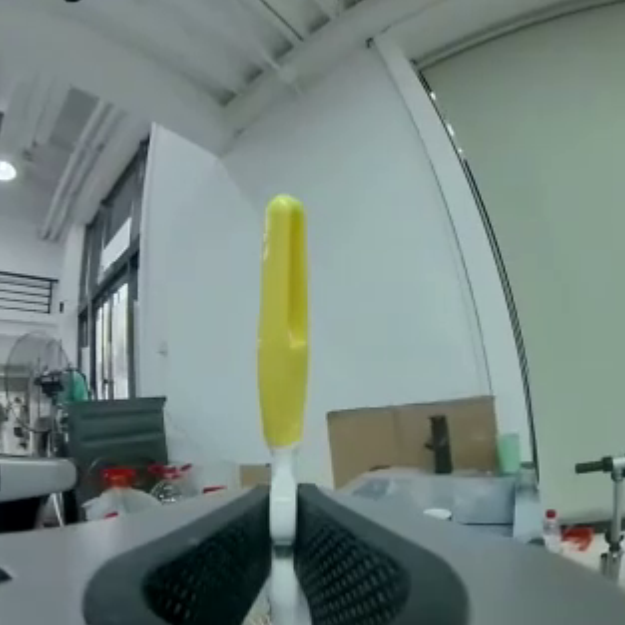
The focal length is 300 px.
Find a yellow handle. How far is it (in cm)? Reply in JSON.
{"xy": [284, 266], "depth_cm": 10.1}
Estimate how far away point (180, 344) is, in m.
1.93
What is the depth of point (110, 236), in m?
4.08
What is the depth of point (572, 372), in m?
0.81
